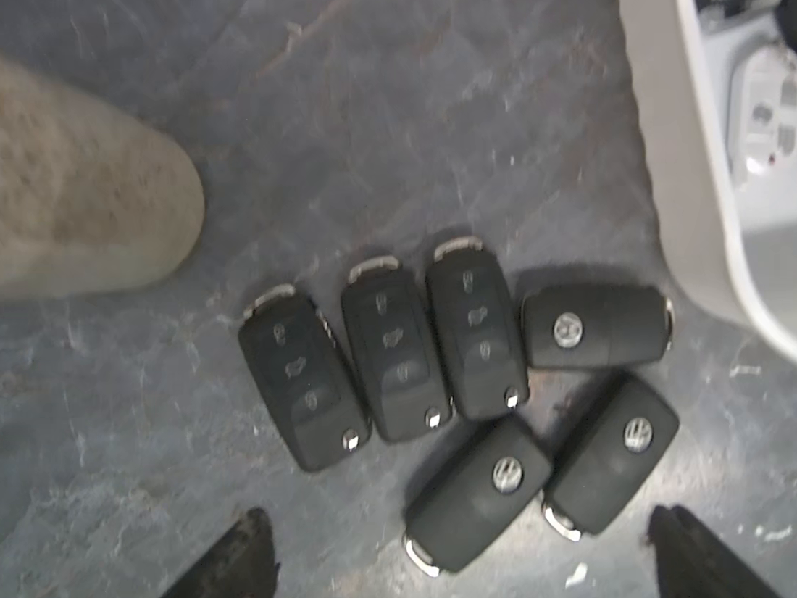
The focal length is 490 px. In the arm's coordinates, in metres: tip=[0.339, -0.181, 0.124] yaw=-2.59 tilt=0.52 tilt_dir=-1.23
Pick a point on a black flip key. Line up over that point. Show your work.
Black flip key: at (591, 323)
Going straight down, the gripper lands at: (433, 398)
Gap right in the image ≈ 0.066 m
Gap up in the image ≈ 0.027 m
Image right, in the arm's axes = (cos(yaw), sin(yaw)) = (cos(-2.59), sin(-2.59)) = (-0.852, -0.524)
Image up, in the arm's axes = (-sin(yaw), cos(yaw)) = (0.524, -0.852)
Move = gap right × image right + gap up × image up = 0.066 × (-0.852, -0.524) + 0.027 × (0.524, -0.852) = (-0.042, -0.058) m
Target = tip + move = (0.339, -0.181) + (-0.042, -0.058) = (0.297, -0.239) m
Length of the move = √((-0.042)² + (-0.058)²) = 0.072 m
Lined up before moving (within 0.02 m)? 0.072 ≥ 0.02, so no
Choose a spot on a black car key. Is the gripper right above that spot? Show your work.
Black car key: at (306, 386)
Going straight down, the gripper lands at: (433, 398)
Gap right in the image ≈ -0.050 m
Gap up in the image ≈ 0.006 m
Image right, in the arm's axes = (cos(yaw), sin(yaw)) = (cos(-2.59), sin(-2.59)) = (-0.852, -0.524)
Image up, in the arm's axes = (-sin(yaw), cos(yaw)) = (0.524, -0.852)
Move = gap right × image right + gap up × image up = -0.050 × (-0.852, -0.524) + 0.006 × (0.524, -0.852) = (0.046, 0.021) m
Target = tip + move = (0.339, -0.181) + (0.046, 0.021) = (0.385, -0.160) m
Length of the move = √(0.046² + 0.021²) = 0.051 m
Lined up (within 0.02 m)? 0.051 ≥ 0.02, so no
